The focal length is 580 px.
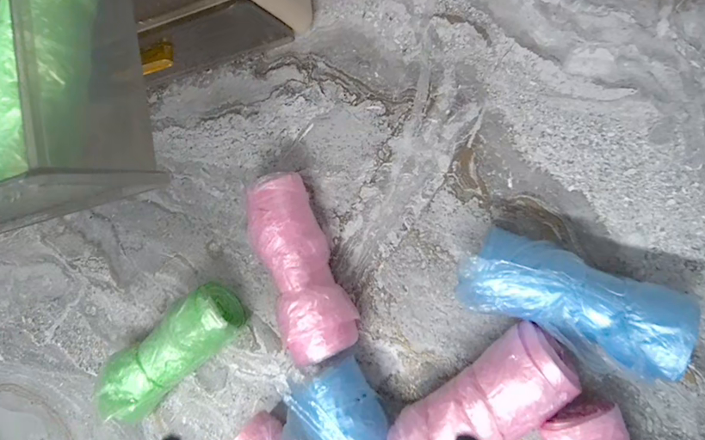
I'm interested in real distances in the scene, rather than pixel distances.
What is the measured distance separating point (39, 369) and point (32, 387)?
14 mm

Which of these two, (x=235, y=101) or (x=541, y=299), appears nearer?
(x=541, y=299)

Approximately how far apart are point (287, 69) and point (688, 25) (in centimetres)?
23.1

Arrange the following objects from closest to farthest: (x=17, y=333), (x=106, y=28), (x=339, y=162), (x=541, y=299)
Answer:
(x=106, y=28) → (x=541, y=299) → (x=339, y=162) → (x=17, y=333)

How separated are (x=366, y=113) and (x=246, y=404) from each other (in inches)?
7.49

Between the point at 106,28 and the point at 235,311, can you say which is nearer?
the point at 106,28

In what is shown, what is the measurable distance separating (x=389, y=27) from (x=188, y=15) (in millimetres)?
123

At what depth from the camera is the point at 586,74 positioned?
0.311m

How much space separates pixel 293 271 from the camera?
0.337 m

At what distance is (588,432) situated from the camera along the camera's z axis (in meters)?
0.283

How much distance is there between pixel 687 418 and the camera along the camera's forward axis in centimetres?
29.7

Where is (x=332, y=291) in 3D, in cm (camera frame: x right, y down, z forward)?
(-1.3, 3.6, 33.7)

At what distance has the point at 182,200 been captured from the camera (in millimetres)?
409

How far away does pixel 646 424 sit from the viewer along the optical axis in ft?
0.996

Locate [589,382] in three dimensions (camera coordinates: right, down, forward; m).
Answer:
(0.118, 0.074, 0.311)

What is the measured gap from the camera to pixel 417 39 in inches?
13.61

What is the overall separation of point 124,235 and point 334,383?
20.1cm

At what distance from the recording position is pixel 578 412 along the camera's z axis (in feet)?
0.984

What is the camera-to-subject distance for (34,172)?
168 millimetres

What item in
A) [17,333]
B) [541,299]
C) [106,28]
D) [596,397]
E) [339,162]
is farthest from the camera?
[17,333]

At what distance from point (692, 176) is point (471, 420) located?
6.16 inches

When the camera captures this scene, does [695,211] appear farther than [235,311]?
No

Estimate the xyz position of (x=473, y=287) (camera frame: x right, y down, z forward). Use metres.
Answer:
(0.058, 0.029, 0.292)
